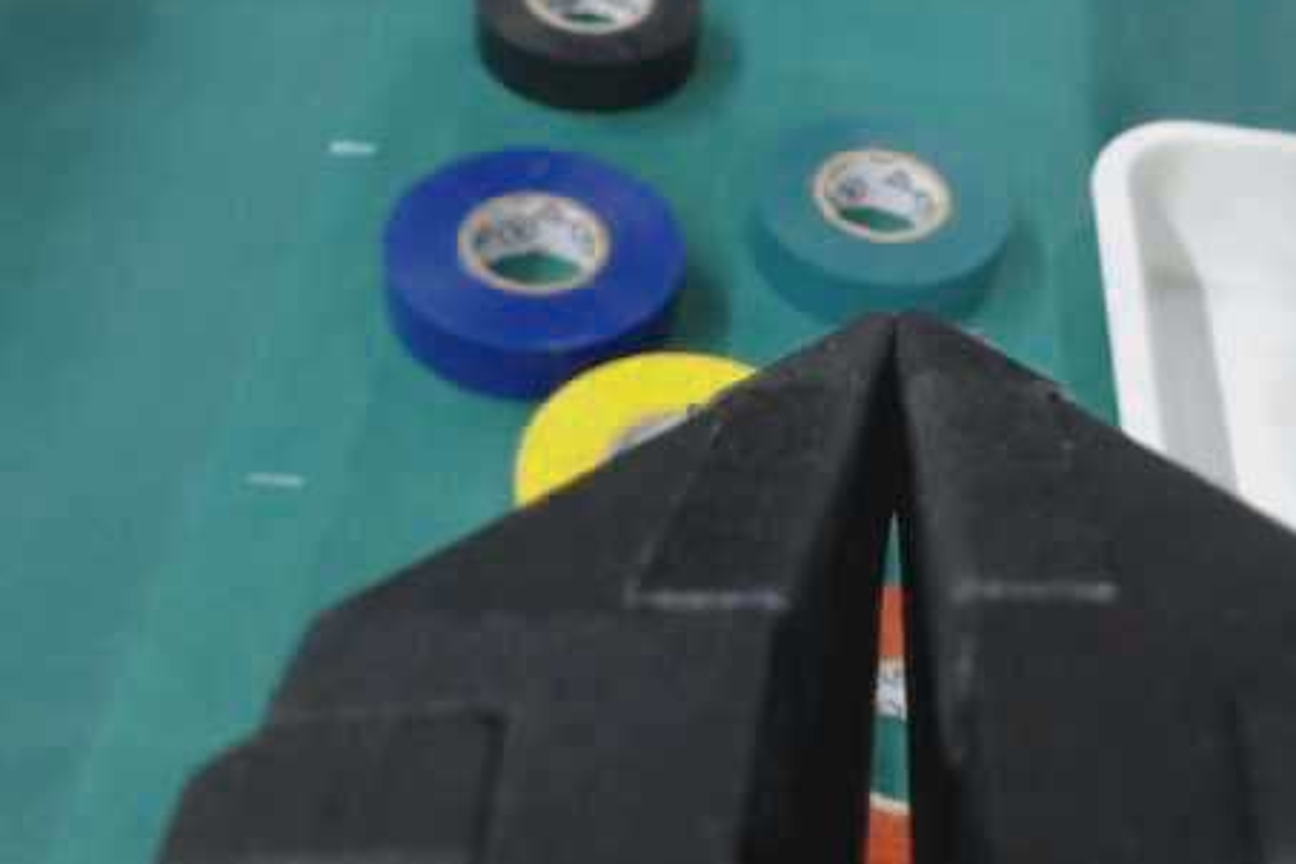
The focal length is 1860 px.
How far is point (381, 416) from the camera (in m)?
0.45
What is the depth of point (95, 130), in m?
0.51
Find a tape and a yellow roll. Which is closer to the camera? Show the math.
Tape: at (536, 261), depth ≈ 48.7 cm
Yellow roll: at (625, 401), depth ≈ 42.5 cm
Depths: 42.5 < 48.7
Answer: yellow roll
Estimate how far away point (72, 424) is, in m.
0.44
